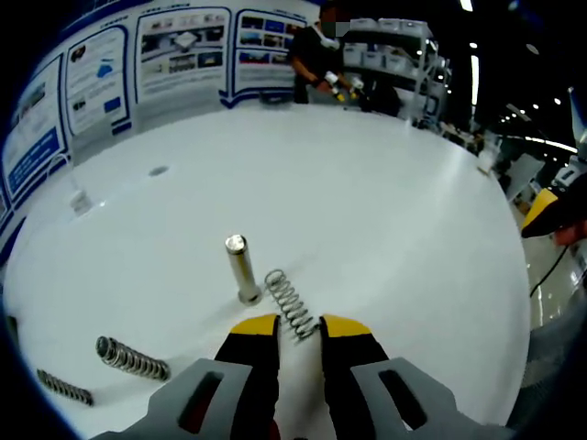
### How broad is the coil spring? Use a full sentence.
The real-world width of the coil spring is close to 16 mm.

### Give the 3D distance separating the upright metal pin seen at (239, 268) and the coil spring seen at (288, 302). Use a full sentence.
The vector from the upright metal pin to the coil spring has a length of 50 mm.

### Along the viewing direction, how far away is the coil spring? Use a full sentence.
The coil spring lies at roughly 128 mm from the camera.

